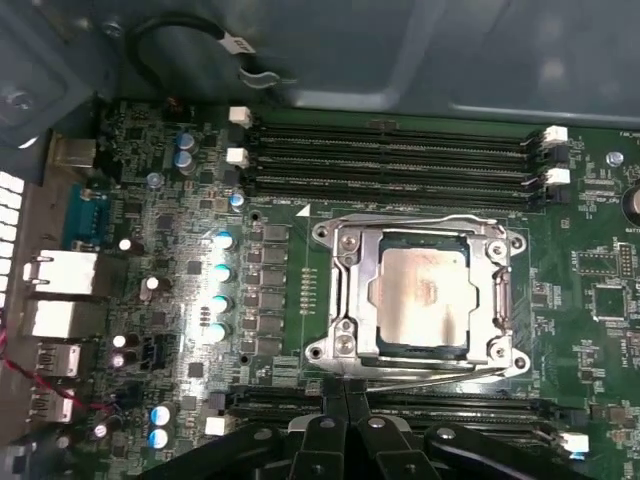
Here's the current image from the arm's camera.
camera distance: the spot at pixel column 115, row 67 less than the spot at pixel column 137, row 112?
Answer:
yes
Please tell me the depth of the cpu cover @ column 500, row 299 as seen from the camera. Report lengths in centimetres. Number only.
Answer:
18.0
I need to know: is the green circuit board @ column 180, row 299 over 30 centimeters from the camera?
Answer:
no
